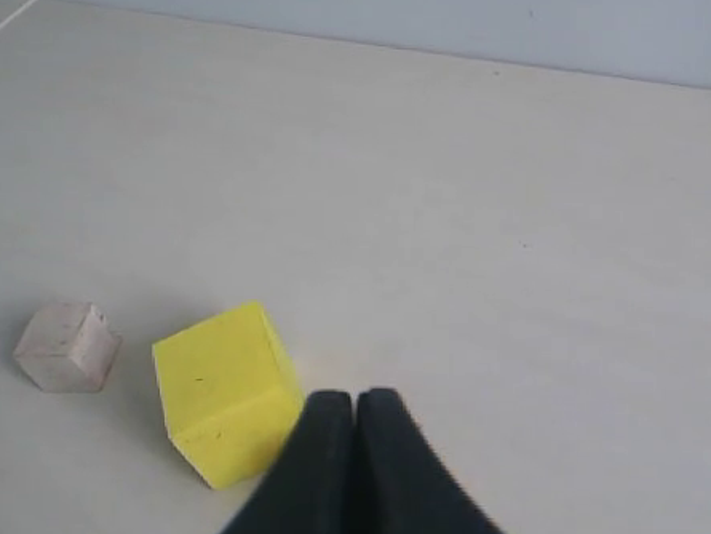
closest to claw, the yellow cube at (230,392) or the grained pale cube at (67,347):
the yellow cube
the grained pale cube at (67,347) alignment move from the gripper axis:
16.1 cm to the left, 15.4 cm down
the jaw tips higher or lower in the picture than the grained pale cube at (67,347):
lower
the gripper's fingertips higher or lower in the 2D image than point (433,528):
higher
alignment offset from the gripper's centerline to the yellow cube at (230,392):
5.4 cm to the left, 13.3 cm down
